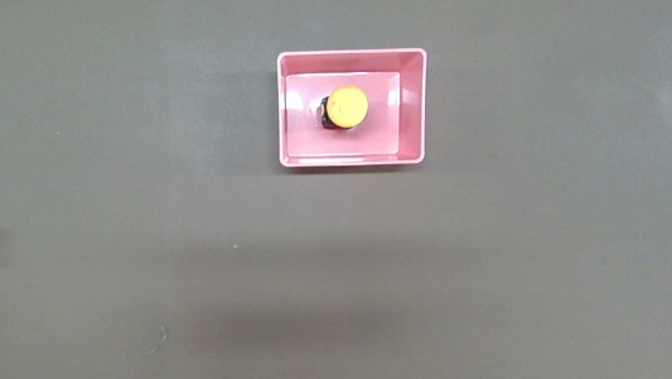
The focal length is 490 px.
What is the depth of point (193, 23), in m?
0.530
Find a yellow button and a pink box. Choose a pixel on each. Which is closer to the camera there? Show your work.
Yellow button: pixel (343, 105), depth ~ 46.4 cm
Pink box: pixel (291, 129), depth ~ 54.8 cm
Compare the depths: 46.4 < 54.8
Answer: yellow button
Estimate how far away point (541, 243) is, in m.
0.572
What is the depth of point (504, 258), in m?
0.575
